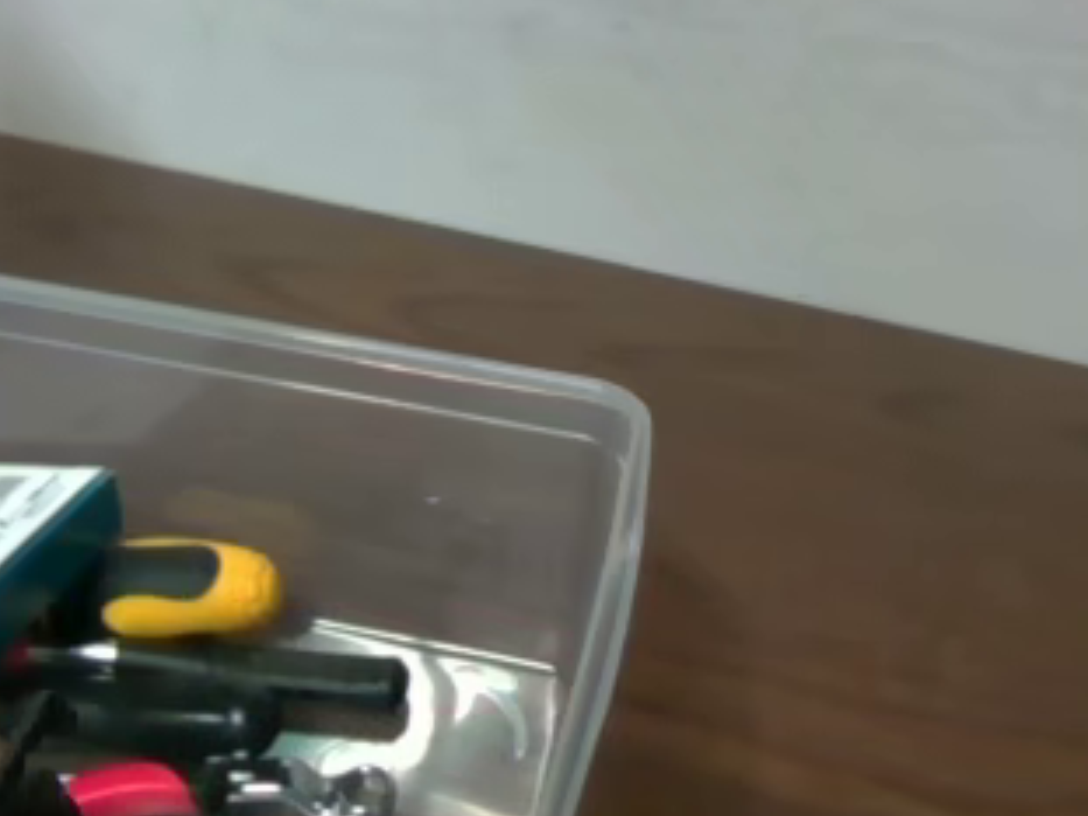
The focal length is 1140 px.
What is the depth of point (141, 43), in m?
0.64
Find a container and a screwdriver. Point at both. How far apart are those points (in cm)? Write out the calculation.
Container: pixel (425, 471), depth ≈ 32.8 cm
Screwdriver: pixel (183, 586), depth ≈ 32.4 cm
Difference across the image ≈ 7.6 cm
Depth difference = 32.8 - 32.4 = 0.4 cm
Straight-line distance = √(difference across the image² + depth difference²) = √(7.6² + 0.4²) = 7.6 cm
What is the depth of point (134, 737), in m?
0.29
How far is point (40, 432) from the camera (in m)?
0.34
